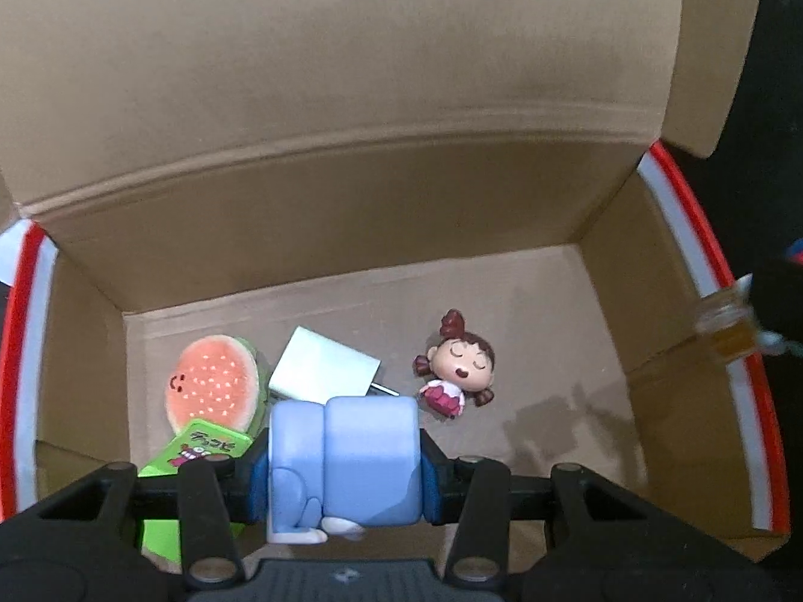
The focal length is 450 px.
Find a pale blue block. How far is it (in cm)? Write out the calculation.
Pixel: (371, 462)
Opposite edges: (372, 396), (372, 526)
Span in the image = 526 - 396 = 130 px
Physical span ~ 3.7 cm
Depth = focal length * physical span / span in the image = 450 * 3.7 / 130 = 12.8 cm
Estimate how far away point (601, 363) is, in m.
0.23
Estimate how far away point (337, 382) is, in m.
0.21
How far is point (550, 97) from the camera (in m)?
0.14
